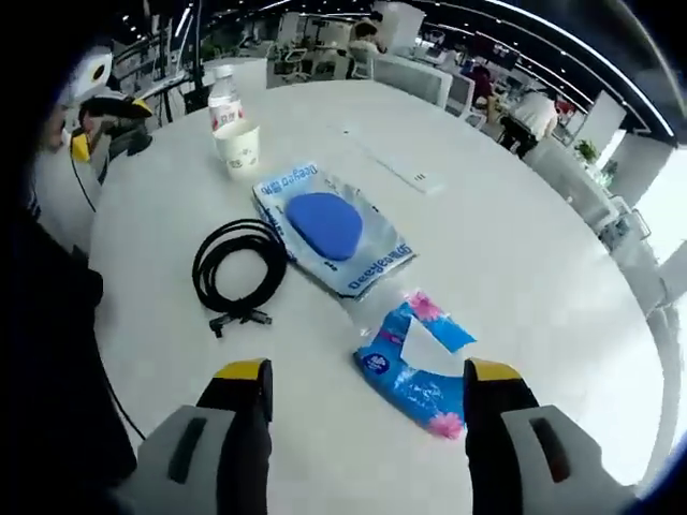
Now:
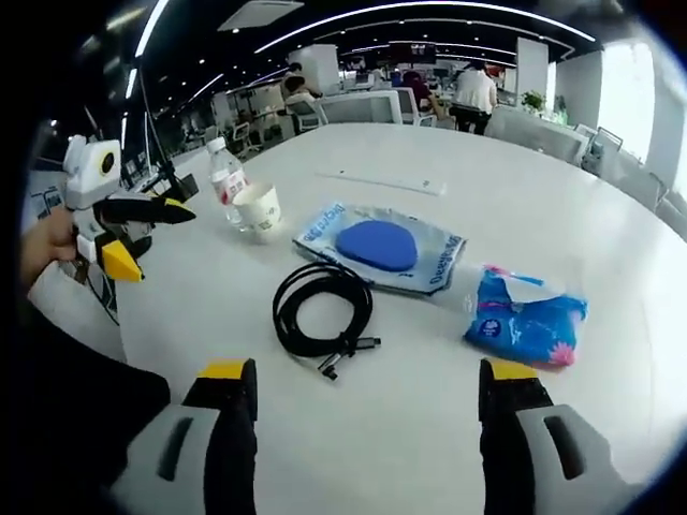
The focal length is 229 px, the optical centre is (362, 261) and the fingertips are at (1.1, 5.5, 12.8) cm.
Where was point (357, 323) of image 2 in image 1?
[259, 295]
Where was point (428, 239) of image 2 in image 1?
[377, 238]
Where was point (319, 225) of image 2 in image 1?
[282, 181]
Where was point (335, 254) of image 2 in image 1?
[280, 217]
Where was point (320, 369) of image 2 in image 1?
[211, 323]
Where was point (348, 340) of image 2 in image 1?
[245, 307]
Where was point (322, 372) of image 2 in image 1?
[211, 327]
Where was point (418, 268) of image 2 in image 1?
[346, 265]
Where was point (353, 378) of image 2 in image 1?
[235, 343]
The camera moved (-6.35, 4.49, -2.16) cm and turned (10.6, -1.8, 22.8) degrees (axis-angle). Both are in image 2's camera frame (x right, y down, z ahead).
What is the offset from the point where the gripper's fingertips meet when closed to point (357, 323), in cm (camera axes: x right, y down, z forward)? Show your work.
Match in image 1: (259, 295)
Lens distortion: too large to triangulate
Estimated depth ~ 21.4 cm
Right of the camera = (x - centre x) * depth / focal length = (357 - 362) * 21.4 / 229 = -0.5 cm
Down from the camera = (y - centre y) * depth / focal length = (323 - 261) * 21.4 / 229 = 5.8 cm
From the fingertips = (right, down, depth) - fingertips = (-0.5, 5.8, 21.4) - (1.1, 5.5, 12.8) = (-1.6, 0.3, 8.6) cm
Would closing now pinch that exact spot? no
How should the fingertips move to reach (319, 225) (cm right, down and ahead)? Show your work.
Match in image 1: (282, 181)
Lens distortion: too large to triangulate
Estimated depth ~ 33.4 cm
Right of the camera ~ -6.5 cm
Down from the camera ~ -5.4 cm
From the fingertips = (right, down, depth) - fingertips = (-6.5, -5.4, 33.4) - (1.1, 5.5, 12.8) = (-7.6, -10.9, 20.6) cm
Would closing now pinch that exact spot? no
